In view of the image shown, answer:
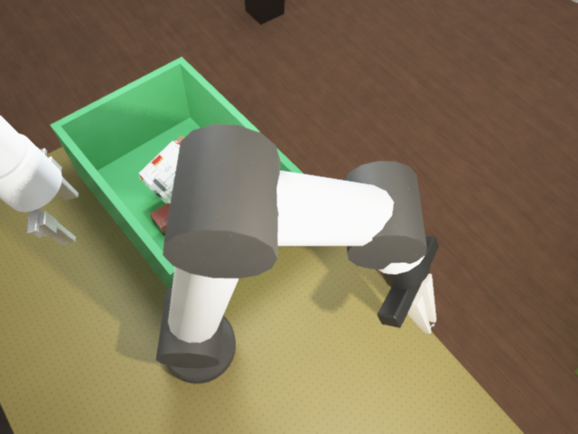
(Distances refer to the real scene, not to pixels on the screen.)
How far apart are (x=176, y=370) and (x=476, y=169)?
1622 mm

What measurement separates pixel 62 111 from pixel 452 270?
1.739 metres

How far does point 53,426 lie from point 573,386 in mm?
1574

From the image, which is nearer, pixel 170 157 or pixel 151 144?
pixel 170 157

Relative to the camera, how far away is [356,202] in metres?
0.534

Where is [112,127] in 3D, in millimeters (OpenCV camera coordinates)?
(-370, -187, 1009)

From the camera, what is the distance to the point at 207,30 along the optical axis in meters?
2.381

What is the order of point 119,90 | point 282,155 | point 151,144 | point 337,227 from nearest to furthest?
point 337,227 < point 282,155 < point 119,90 < point 151,144

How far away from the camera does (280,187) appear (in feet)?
1.483

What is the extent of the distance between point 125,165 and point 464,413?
2.801 feet

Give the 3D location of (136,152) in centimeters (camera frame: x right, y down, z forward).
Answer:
(-34.7, -14.7, 109.8)

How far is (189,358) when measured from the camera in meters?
0.740

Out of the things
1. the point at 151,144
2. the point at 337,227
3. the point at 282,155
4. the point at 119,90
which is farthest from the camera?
the point at 151,144

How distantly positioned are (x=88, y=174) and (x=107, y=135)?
6.29 inches

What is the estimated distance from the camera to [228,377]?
0.864 metres

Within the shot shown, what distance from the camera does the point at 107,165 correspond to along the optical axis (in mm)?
1076

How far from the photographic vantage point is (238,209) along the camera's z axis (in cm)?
39.3

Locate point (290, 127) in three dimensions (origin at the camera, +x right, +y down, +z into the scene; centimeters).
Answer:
(0.6, -38.8, 209.6)

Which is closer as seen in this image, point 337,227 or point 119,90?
point 337,227

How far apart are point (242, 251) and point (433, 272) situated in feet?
4.913

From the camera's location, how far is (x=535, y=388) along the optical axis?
5.223 feet

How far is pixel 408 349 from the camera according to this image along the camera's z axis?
90.6 cm
